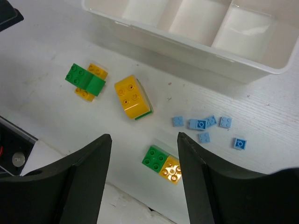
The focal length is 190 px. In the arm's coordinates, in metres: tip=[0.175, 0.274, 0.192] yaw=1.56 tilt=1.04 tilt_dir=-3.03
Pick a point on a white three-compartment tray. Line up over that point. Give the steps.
White three-compartment tray: pixel (196, 52)
Spot straight below the gripper: (168, 139)
Error right in the image ~ 0.049 m
Error up in the image ~ 0.113 m
Image right, in the arm's axes = (cos(yaw), sin(yaw)) = (cos(1.56), sin(1.56)) = (0.011, 1.000)
Image up, in the arm's axes = (-sin(yaw), cos(yaw)) = (-1.000, 0.011)
Move = error right * image right + error up * image up = 0.049 * (0.011, 1.000) + 0.113 * (-1.000, 0.011) = (-0.112, 0.050) m
Target = tip + move = (0.175, 0.274) + (-0.112, 0.050) = (0.063, 0.324) m
Distance to move = sqrt((-0.112)**2 + 0.050**2) = 0.123 m
Lined up before moving (within 0.02 m)? 0.123 >= 0.02, so no
